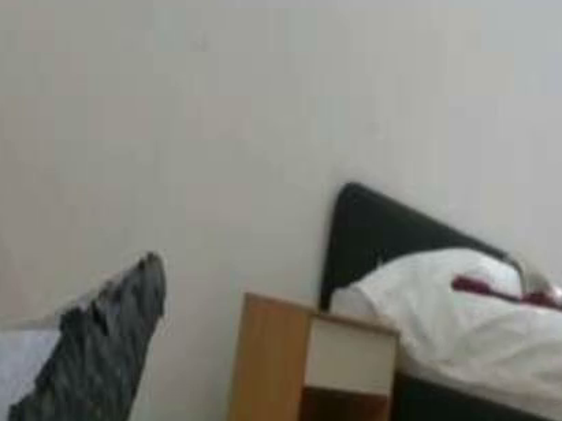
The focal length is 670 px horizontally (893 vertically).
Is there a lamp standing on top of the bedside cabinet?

No, there is no lamp on the cabinet.

distance from camera to the bed @ (549, 364), in m?

about 1.66 m

Say the depth of the point at (115, 66). Measure in m.

about 2.00 m

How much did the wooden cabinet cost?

I can't tell what the cabinet cost from a photo.

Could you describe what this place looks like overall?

It looks like a bedroom seen at a tilt, with a bed that has a dark headboard and white bedding. A wooden bedside cabinet with a pale front stands next to it against a plain light wall. At the lower left, something dark grey with a ragged-looking edge pokes into view.

how far apart the bed @ (549, 364) and the point at (255, 6)
Measure in m.

about 1.27 m

Between the point at (525, 375) and the point at (183, 351), what's the distance, in m?

about 1.05 m

